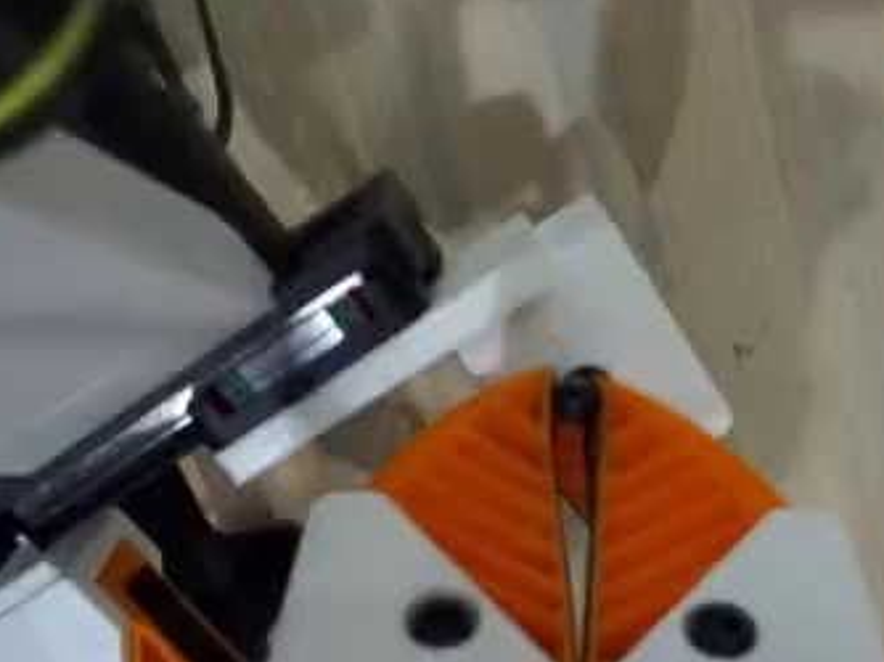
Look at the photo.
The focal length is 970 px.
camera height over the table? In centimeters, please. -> 34.3cm
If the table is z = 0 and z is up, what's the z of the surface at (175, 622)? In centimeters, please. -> 17.5cm
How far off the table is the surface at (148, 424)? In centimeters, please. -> 19.6cm
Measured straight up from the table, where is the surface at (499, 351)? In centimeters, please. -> 17.4cm
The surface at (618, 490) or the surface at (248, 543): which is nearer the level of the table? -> The surface at (248, 543)
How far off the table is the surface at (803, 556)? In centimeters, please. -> 24.0cm
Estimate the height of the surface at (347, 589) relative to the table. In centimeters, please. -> 25.3cm
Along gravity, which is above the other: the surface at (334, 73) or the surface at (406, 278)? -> The surface at (406, 278)
